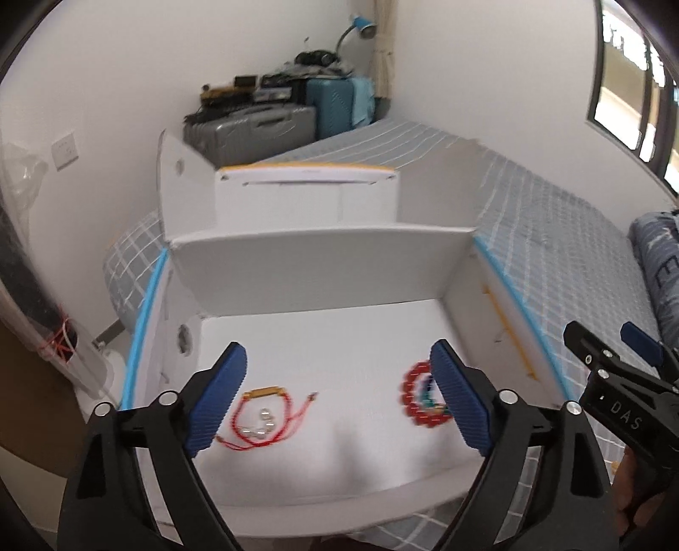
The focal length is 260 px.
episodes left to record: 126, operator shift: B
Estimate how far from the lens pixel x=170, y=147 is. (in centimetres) 20.9
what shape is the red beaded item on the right Round, like a ring
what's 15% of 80 15% of 80 is 12.
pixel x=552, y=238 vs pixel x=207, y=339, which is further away pixel x=552, y=238
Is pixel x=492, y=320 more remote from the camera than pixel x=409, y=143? No.
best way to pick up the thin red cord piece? Pinch the cord gently, don't tug
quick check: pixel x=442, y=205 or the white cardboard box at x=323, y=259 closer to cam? white cardboard box at x=323, y=259
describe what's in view Two gripper arms with blue pads reach over an open white box holding two bracelets, with a bed and suitcases behind it.
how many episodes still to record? 126 episodes
